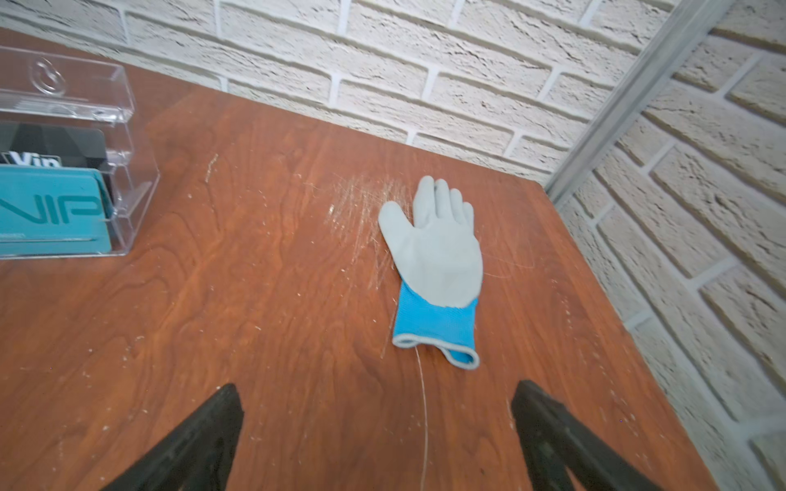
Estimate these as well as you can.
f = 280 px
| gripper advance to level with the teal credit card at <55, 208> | 12.2 cm |
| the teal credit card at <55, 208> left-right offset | Left by 22.3 cm |
